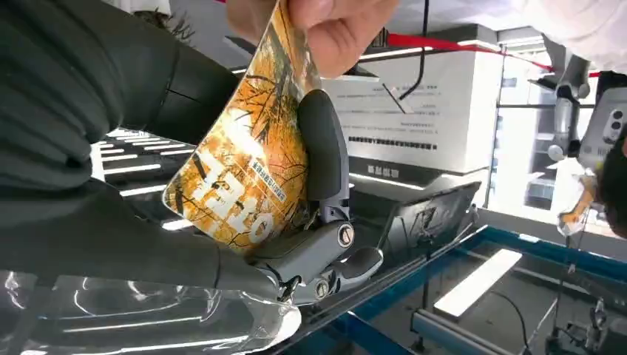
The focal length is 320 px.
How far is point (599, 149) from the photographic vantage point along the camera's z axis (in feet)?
4.342

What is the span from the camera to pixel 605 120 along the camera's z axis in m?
1.319

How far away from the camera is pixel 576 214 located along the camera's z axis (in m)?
1.406

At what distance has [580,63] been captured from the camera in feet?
4.873

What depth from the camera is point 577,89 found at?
149.8 cm

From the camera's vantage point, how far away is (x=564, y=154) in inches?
62.09

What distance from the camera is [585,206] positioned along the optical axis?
1.383 metres
